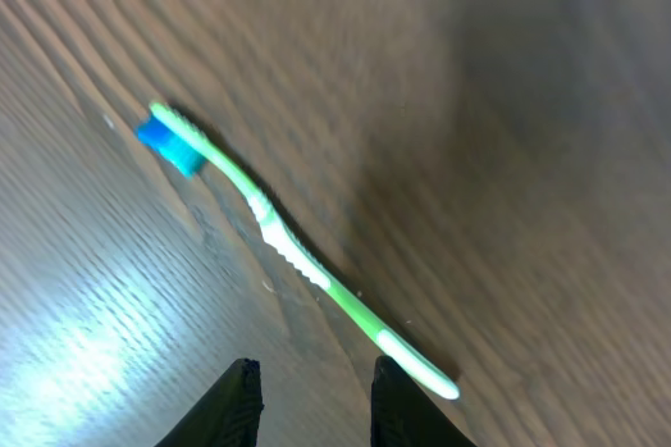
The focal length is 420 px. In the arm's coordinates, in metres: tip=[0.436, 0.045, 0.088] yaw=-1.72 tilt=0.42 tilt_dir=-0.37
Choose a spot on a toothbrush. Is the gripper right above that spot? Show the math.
Toothbrush: at (169, 133)
Going straight down, the gripper lands at: (283, 295)
Error right in the image ≈ -0.048 m
Error up in the image ≈ 0.072 m
Image right, in the arm's axes = (cos(yaw), sin(yaw)) = (cos(-1.72), sin(-1.72)) = (-0.149, -0.989)
Image up, in the arm's axes = (-sin(yaw), cos(yaw)) = (0.989, -0.149)
Move = error right × image right + error up × image up = -0.048 × (-0.149, -0.989) + 0.072 × (0.989, -0.149) = (0.078, 0.037) m
New position = tip + move = (0.436, 0.045) + (0.078, 0.037) = (0.514, 0.082) m
Distance to move = √(0.078² + 0.037²) = 0.086 m
Lined up (within 0.02 m)? 0.086 ≥ 0.02, so no
